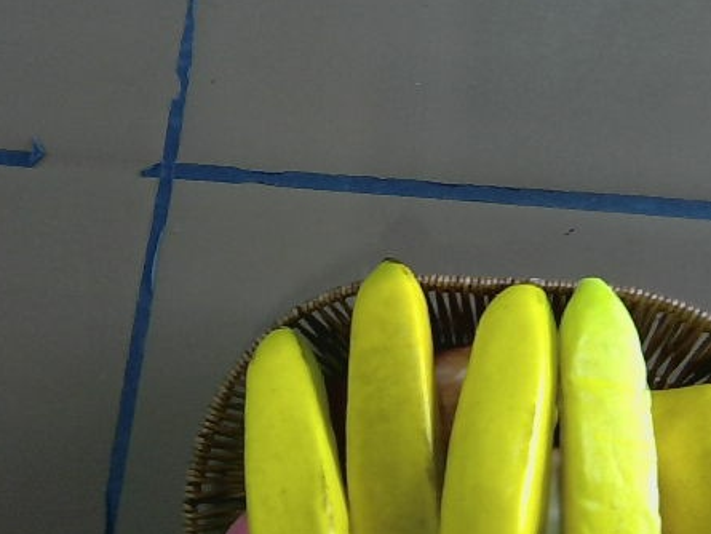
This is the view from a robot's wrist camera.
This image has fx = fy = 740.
Camera distance of point (x=10, y=288)? [mm] Roughly is fine.
478
Camera distance of point (x=230, y=191)? [mm] Roughly is fine.
447
Camera distance of point (x=659, y=144)? [mm] Roughly is fine.
386
Camera distance of point (x=505, y=294)? [mm] Roughly is fine.
330
Camera distance of point (x=85, y=387)? [mm] Roughly is fine.
456
